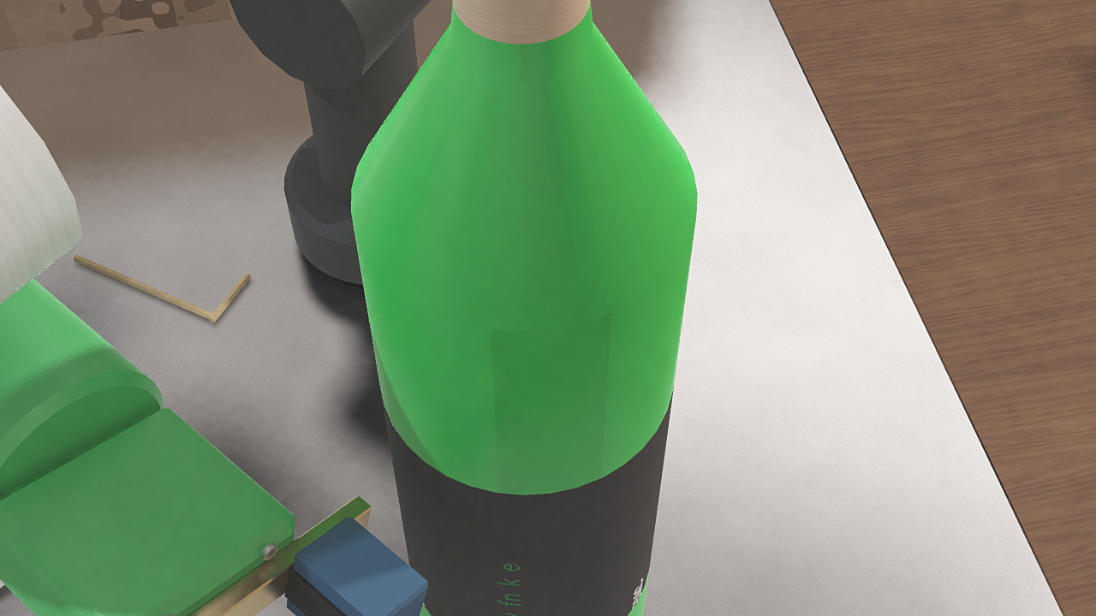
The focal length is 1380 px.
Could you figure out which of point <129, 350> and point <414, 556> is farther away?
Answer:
point <129, 350>
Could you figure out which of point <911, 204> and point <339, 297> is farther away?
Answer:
point <911, 204>
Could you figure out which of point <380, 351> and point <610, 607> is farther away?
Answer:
point <610, 607>
